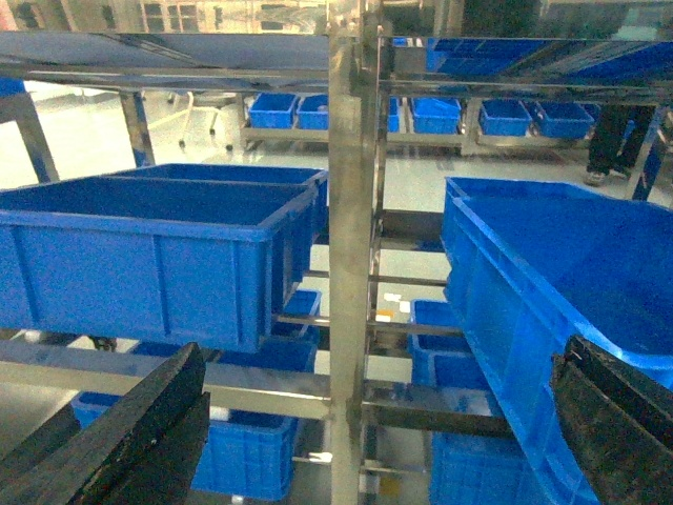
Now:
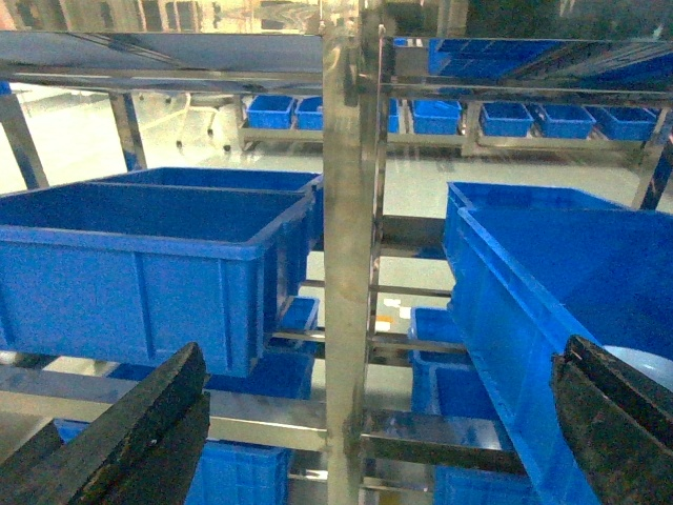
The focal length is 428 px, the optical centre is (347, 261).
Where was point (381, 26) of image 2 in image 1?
[379, 27]
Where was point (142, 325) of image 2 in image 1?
[159, 304]
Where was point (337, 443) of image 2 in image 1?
[339, 411]
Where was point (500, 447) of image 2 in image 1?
[490, 413]
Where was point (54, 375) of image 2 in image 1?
[77, 351]
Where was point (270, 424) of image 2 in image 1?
[277, 393]
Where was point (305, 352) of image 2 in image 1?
[308, 340]
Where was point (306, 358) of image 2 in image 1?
[309, 346]
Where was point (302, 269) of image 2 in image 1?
[306, 258]
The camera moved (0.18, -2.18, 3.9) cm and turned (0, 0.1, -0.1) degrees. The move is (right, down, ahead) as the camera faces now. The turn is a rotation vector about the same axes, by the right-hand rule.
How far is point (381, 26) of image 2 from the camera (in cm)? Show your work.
In image 1: (379, 27)
Lens distortion: small
With the camera's turn undone = (379, 27) rotated by (0, -0.1, 0.1) degrees = (379, 27)
Shift in x = 379 - 381 = -2 px, too small to triangulate
Depth ~ 26.0 cm
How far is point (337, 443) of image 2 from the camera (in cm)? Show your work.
In image 1: (339, 411)
Lens distortion: small
With the camera's turn undone = (339, 411) rotated by (0, -0.1, 0.1) degrees = (338, 411)
Shift in y = 411 - 443 = -32 px
Pixels from centre = 411 - 261 = 150 px
Depth = (focal length * move down - pixels from centre * move ahead) / shift = (428 * (-2.18) - 150 * 3.9) / (-32) = (-933.04 - 585) / (-32) = -1518.04 / (-32) = 47.4 cm
